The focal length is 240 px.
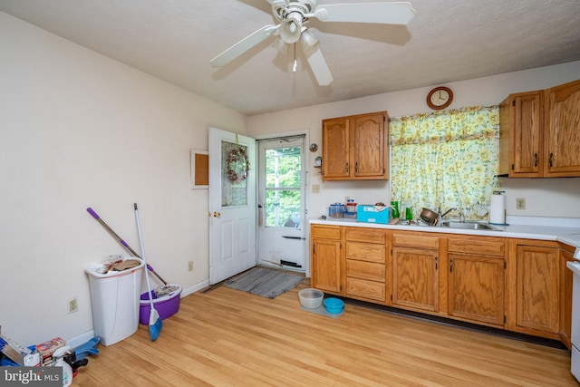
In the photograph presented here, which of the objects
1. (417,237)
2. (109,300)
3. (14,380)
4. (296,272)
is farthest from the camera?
(296,272)

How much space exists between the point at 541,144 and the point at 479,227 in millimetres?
886

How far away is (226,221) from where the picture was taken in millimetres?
3373

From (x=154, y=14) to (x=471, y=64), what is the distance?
106 inches

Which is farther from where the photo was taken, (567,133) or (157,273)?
(157,273)

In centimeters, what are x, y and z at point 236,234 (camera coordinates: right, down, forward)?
(-78, 59, 355)

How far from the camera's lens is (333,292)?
2.77m

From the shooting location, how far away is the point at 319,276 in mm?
2861

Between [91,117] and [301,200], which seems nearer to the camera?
[91,117]

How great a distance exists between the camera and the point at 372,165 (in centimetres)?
280

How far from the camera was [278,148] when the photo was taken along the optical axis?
3.92 metres

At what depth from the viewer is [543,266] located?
193cm

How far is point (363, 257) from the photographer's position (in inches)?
103

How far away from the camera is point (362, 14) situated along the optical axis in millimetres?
1242

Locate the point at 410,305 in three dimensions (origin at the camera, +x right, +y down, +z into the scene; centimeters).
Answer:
(118, 110, 239)

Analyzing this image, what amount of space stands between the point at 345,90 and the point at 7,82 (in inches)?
115

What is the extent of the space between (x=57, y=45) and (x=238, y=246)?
2.78 m

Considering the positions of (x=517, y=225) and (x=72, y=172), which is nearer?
(x=72, y=172)

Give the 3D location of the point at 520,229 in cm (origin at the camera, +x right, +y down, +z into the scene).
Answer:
(202, 32, 214)

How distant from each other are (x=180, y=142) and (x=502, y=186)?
3.52 meters

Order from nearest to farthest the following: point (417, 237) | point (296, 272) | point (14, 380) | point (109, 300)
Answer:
point (14, 380)
point (109, 300)
point (417, 237)
point (296, 272)

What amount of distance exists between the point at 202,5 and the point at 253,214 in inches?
110

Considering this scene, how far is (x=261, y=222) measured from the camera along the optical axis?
13.5 ft
